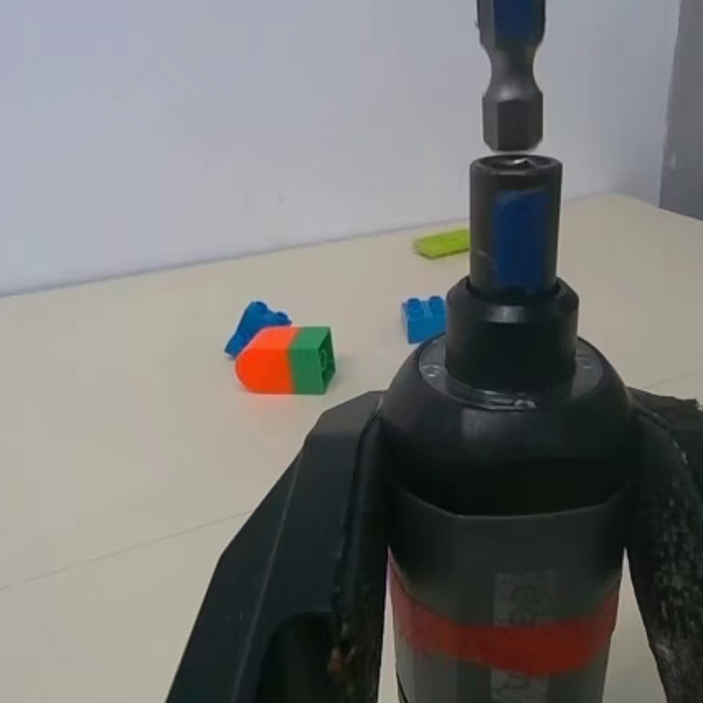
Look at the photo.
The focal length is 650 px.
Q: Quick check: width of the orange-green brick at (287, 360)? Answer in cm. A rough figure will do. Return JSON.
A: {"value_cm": 6}
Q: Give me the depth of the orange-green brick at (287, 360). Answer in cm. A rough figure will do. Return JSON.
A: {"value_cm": 37}
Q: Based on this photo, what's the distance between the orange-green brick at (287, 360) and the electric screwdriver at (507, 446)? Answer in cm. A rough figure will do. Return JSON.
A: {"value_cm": 31}
